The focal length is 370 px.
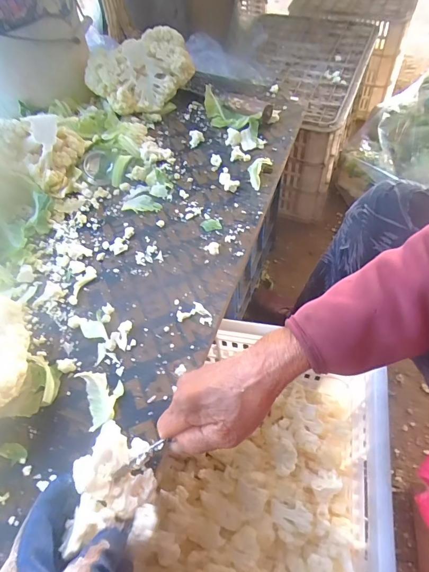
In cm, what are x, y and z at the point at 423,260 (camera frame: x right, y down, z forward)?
(16.1, -2.0, 28.6)

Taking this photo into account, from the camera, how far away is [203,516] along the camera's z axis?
48.4 centimetres

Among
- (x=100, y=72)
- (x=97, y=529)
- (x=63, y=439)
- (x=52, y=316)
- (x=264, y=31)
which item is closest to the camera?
(x=97, y=529)

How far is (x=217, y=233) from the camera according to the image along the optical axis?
1.637 feet

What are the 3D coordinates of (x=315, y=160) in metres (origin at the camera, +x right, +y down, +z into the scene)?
(0.222, -0.274, 0.811)

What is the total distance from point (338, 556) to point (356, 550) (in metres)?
0.022

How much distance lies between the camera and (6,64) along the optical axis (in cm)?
54.6

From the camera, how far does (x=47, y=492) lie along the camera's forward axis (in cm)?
29.0

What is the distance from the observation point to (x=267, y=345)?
1.000ft

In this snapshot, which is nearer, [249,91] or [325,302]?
[325,302]

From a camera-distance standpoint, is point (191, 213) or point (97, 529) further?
point (191, 213)

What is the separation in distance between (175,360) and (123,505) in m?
0.144

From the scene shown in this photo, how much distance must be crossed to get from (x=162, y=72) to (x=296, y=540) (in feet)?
2.328

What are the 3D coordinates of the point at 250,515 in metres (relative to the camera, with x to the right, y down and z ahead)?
(0.046, 0.288, 0.466)

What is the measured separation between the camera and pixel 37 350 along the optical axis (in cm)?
40.9

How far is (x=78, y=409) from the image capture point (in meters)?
0.375

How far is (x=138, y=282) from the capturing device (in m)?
0.462

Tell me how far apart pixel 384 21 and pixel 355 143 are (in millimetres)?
288

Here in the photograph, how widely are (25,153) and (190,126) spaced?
26.6 centimetres

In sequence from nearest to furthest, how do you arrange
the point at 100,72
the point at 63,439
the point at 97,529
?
the point at 97,529
the point at 63,439
the point at 100,72

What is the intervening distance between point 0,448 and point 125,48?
57.7 cm

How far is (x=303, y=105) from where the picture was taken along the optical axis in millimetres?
649

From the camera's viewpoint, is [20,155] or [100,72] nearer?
[20,155]
